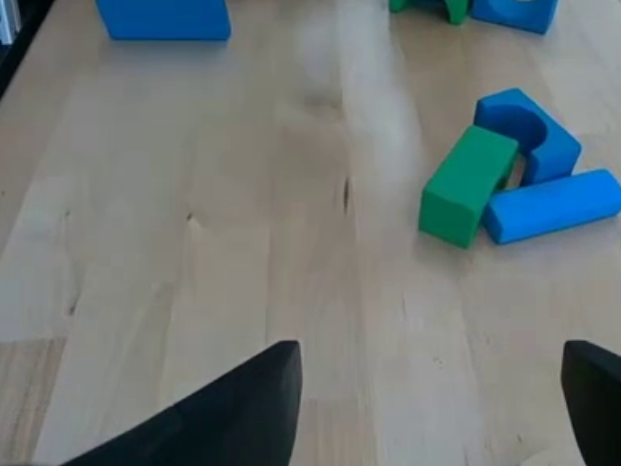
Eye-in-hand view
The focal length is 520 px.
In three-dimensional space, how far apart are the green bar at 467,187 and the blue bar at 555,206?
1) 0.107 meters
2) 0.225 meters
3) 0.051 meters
3

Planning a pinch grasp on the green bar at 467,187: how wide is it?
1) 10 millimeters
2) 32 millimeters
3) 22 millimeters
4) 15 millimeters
2

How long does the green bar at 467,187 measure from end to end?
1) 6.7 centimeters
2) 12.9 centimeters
1

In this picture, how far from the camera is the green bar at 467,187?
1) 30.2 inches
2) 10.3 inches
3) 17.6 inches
2

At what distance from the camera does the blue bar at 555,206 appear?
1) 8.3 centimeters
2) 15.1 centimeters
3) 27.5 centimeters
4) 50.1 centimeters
3

